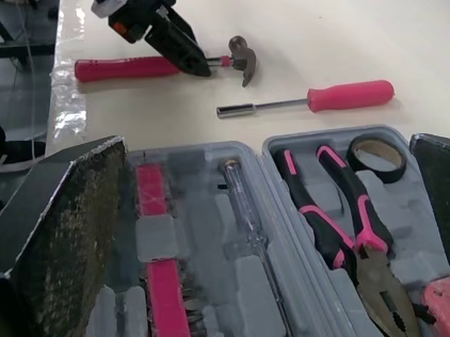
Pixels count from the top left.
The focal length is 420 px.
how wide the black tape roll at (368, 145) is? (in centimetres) 4.2 centimetres
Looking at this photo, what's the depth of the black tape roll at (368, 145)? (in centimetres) 32.1 centimetres
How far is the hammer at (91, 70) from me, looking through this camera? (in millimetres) 394 millimetres
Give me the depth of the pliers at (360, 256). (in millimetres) 244 millimetres
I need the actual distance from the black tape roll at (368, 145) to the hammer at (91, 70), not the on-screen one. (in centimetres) 25.7 centimetres
